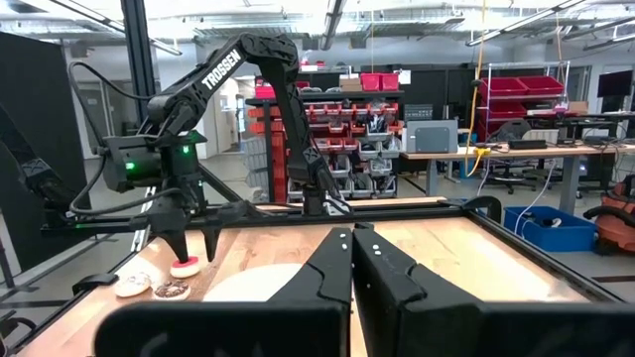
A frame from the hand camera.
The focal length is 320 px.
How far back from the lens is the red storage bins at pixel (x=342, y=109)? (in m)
2.228 m.

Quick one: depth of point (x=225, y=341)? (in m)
0.034 m.

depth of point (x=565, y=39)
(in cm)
462.2 cm.

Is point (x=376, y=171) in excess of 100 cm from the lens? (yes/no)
Yes.

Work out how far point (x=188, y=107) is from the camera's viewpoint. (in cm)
46.9 cm.

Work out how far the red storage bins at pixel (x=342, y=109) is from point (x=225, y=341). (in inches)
88.9 in.

